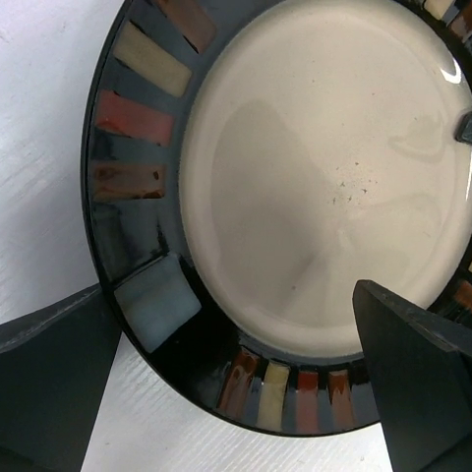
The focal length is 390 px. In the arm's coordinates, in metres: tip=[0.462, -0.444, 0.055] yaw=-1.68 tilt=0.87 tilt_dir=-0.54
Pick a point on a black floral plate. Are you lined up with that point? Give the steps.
Black floral plate: at (163, 44)
Spot straight below the gripper: (232, 281)
Error right in the image ≈ -0.030 m
Error up in the image ≈ 0.082 m
Image right, in the arm's axes = (cos(yaw), sin(yaw)) = (cos(-1.68), sin(-1.68)) = (-0.109, -0.994)
Image up, in the arm's axes = (-sin(yaw), cos(yaw)) = (0.994, -0.109)
Move = error right * image right + error up * image up = -0.030 * (-0.109, -0.994) + 0.082 * (0.994, -0.109) = (0.085, 0.021) m
New position = tip + move = (0.462, -0.444) + (0.085, 0.021) = (0.547, -0.423) m
Length of the move = sqrt(0.085^2 + 0.021^2) = 0.088 m
Lined up (within 0.02 m)? 0.088 >= 0.02, so no
